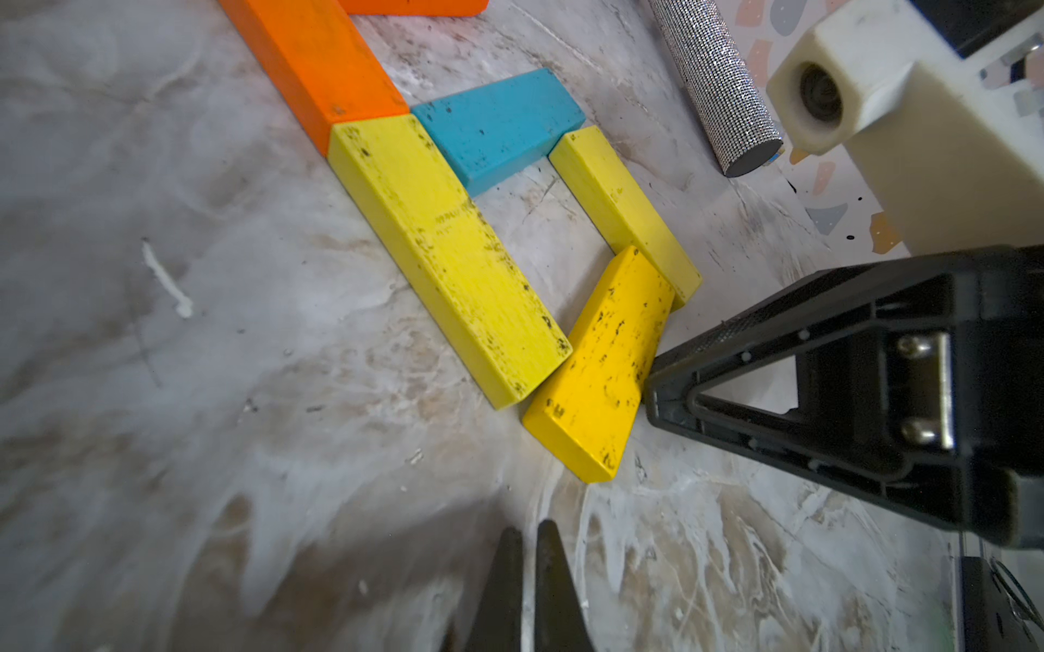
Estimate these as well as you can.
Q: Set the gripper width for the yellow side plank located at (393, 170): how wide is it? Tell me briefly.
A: 0.030 m, roughly.
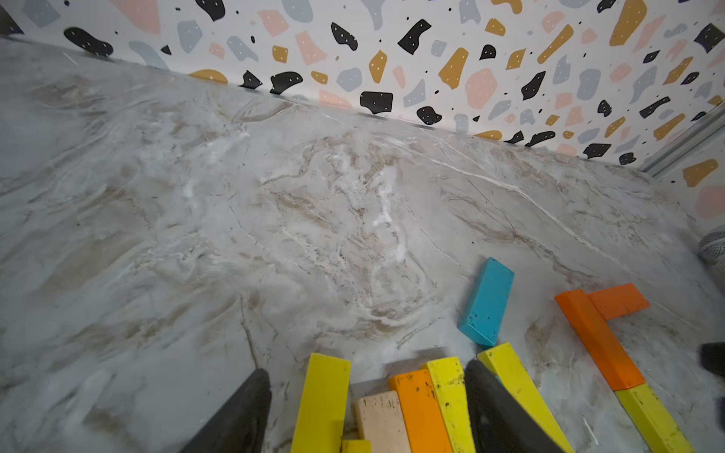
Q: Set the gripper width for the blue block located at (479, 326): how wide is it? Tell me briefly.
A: 0.035 m, roughly.
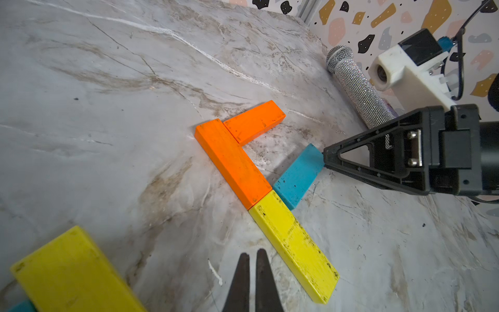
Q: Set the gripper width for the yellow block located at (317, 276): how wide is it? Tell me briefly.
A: 0.031 m, roughly.
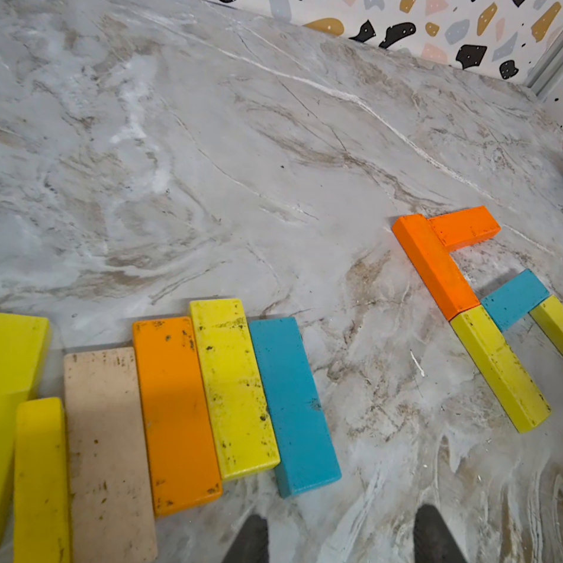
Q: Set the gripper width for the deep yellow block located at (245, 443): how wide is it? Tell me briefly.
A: 0.028 m, roughly.
